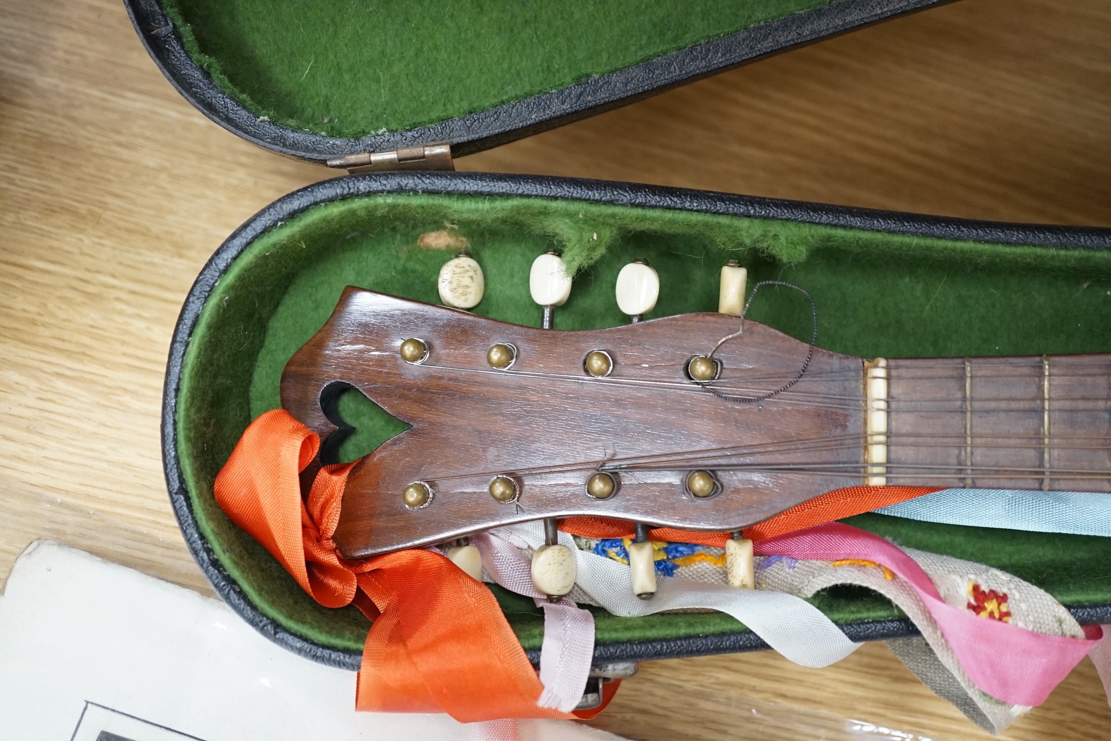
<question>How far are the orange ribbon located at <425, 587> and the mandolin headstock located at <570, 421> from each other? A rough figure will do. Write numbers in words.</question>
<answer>fifty-one millimetres</answer>
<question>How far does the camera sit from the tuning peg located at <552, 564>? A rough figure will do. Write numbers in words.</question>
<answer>two hundred sixty-one millimetres</answer>
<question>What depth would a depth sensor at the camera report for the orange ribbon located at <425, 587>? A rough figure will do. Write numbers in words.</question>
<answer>two hundred sixty-two millimetres</answer>
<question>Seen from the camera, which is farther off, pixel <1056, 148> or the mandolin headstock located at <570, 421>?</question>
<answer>pixel <1056, 148></answer>
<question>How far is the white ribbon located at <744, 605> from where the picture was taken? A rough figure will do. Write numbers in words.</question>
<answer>two hundred sixty-one millimetres</answer>
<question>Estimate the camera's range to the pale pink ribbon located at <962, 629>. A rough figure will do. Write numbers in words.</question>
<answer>two hundred sixty-one millimetres</answer>
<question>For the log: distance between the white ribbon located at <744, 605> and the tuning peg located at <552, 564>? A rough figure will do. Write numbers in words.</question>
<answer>forty-five millimetres</answer>
